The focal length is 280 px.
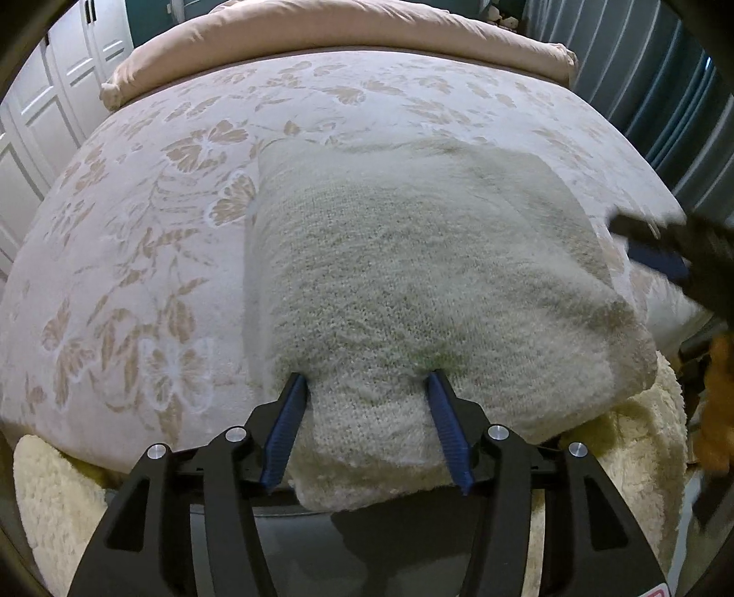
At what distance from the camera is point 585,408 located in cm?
10.9

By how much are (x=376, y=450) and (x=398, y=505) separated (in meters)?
0.090

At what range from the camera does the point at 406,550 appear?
135 millimetres

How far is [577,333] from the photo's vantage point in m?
0.123

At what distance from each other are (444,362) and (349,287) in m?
0.051

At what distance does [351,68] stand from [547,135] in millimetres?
409

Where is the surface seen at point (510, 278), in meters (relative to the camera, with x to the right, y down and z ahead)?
(0.071, -0.015, 0.129)

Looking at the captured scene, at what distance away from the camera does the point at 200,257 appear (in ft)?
0.660

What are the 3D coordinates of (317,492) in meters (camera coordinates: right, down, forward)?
(-0.022, 0.078, 0.102)

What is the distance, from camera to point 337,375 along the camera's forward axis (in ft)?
0.358

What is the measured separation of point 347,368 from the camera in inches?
4.31

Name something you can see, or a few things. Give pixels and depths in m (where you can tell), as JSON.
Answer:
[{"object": "fluffy cream rug", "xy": [50, 501]}, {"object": "floral bedspread", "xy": [151, 257], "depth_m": 0.199}, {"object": "cream knitted garment", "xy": [412, 257], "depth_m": 0.128}, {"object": "pink duvet", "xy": [321, 31]}]

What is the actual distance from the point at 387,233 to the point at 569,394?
0.120 m

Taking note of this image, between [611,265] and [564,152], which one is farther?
[564,152]

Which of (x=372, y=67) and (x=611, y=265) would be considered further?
(x=372, y=67)

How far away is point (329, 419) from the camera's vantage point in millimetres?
103

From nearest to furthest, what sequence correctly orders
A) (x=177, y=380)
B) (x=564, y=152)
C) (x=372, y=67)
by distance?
(x=177, y=380), (x=564, y=152), (x=372, y=67)

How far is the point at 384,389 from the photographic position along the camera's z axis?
10.7cm
